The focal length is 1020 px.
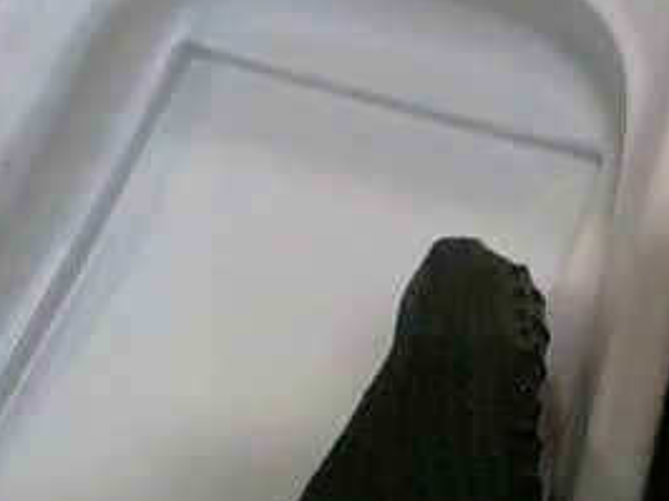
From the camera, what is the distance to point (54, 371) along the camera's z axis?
0.13m

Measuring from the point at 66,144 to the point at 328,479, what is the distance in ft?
0.28

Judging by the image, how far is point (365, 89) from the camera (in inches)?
5.17

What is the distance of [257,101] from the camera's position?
0.448ft

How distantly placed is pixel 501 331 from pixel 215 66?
8.0 cm

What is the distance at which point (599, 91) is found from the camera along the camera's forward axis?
116 millimetres

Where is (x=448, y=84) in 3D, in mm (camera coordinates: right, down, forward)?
(14, -21, 127)

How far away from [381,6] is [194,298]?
0.04 m

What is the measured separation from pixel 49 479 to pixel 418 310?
0.07 metres

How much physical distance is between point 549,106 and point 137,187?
0.06 meters

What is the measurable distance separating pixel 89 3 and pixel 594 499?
10.0 centimetres

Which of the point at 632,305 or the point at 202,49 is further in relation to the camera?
the point at 202,49

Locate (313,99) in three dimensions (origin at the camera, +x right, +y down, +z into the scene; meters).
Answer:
(-0.002, -0.020, 0.134)

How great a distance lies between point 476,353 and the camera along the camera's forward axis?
2.73 inches

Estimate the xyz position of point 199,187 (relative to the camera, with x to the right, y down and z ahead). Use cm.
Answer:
(-1.7, -0.8, 13.6)

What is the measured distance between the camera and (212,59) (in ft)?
0.46

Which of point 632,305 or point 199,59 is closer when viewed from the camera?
point 632,305

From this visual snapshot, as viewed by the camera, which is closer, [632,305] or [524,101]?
[632,305]

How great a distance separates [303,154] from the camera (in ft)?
0.44

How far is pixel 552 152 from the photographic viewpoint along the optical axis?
0.12 metres

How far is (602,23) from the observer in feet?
0.36
